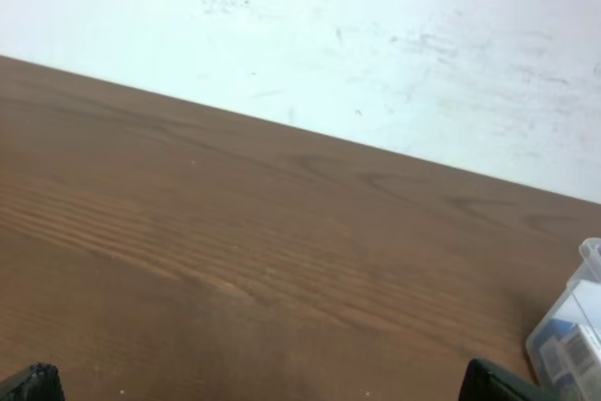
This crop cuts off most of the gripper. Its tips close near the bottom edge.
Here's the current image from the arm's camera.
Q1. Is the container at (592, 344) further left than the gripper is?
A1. No

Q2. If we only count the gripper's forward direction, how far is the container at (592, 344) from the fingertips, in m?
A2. 0.142 m

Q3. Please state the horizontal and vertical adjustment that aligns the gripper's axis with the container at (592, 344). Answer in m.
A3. 0.223 m right, 0.111 m down

